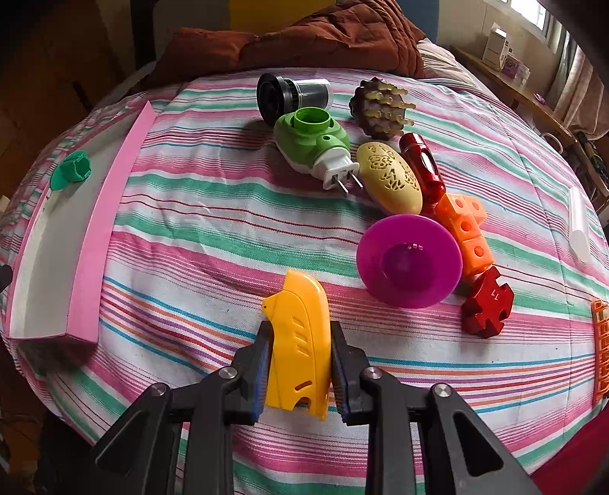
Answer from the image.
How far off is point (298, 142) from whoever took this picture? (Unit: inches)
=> 6.2 inches
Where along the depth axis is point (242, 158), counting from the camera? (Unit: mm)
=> 193 millimetres
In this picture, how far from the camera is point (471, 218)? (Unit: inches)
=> 5.4 inches
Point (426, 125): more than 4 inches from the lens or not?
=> Yes
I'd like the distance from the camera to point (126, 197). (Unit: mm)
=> 172 millimetres
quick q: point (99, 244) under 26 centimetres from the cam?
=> Yes
